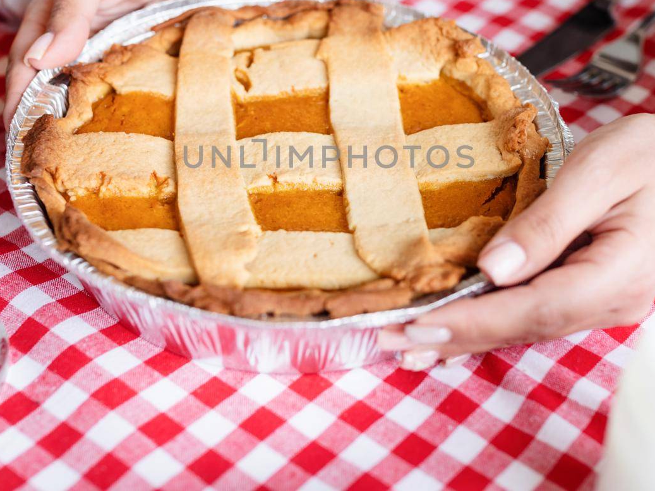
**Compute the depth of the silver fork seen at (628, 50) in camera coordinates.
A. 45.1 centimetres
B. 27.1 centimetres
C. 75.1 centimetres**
C

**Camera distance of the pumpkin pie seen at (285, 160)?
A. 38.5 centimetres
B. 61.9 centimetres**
B

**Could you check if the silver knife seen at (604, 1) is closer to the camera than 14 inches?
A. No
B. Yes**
A

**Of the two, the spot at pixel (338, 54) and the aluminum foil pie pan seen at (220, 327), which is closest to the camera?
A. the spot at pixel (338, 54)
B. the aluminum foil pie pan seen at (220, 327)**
B

